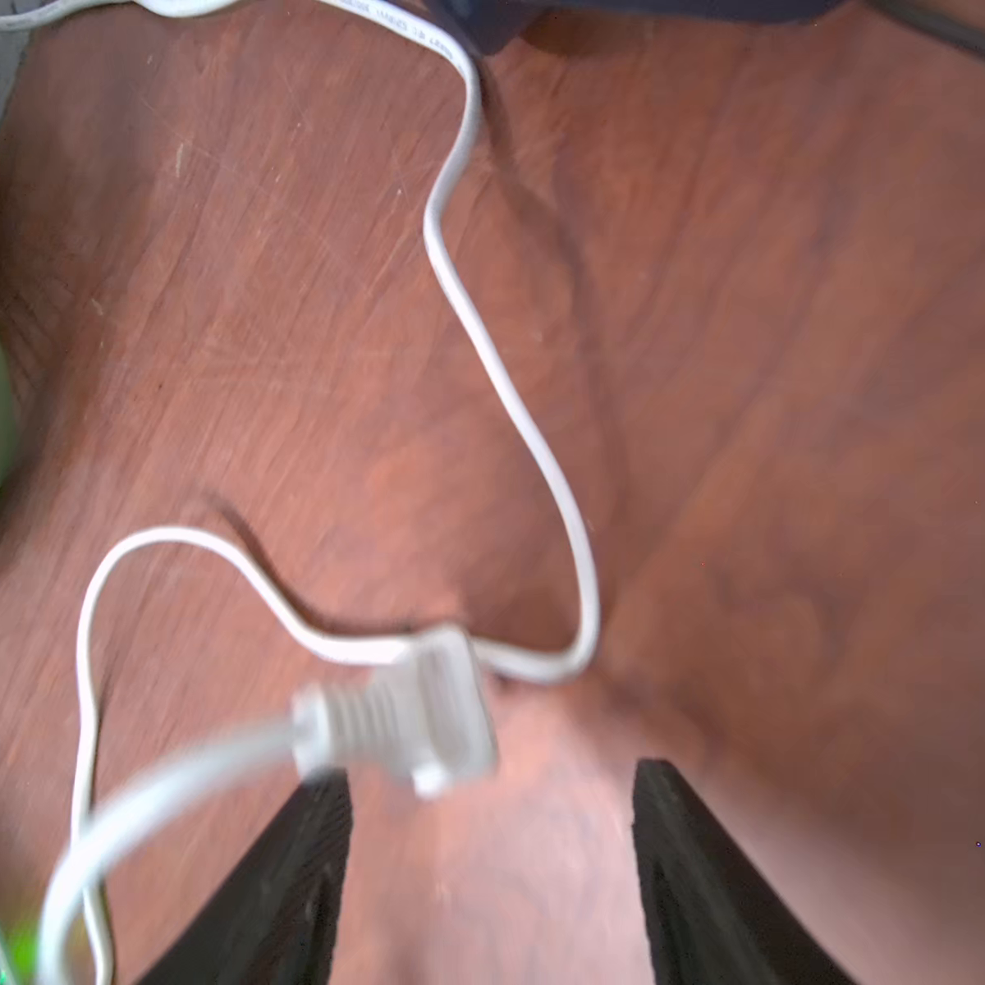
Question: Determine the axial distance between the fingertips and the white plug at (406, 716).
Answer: 1.9 cm.

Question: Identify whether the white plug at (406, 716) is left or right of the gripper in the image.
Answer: Left.

